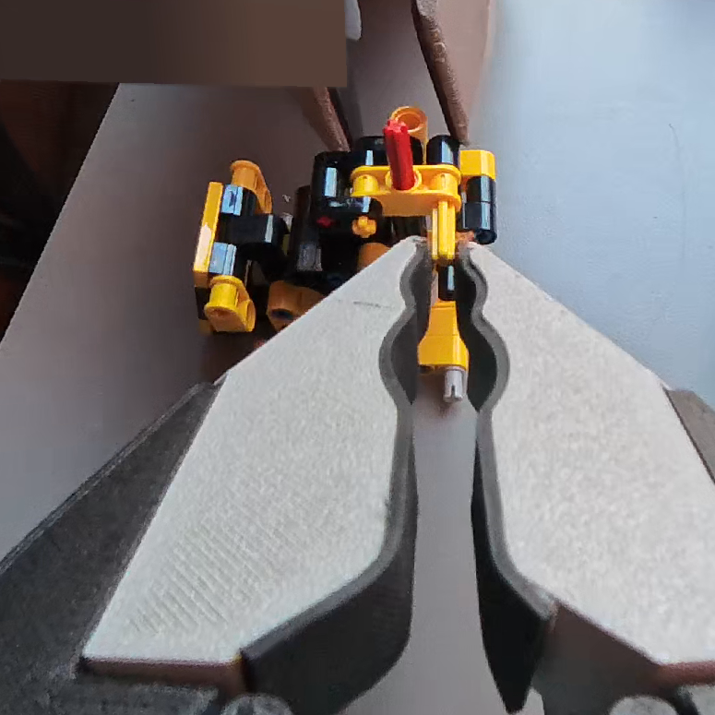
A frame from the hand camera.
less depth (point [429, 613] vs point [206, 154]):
Point [429, 613].
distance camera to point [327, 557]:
75 millimeters.
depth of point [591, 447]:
85 millimeters.
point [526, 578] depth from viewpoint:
71 millimeters.
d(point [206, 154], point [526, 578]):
195 millimeters.
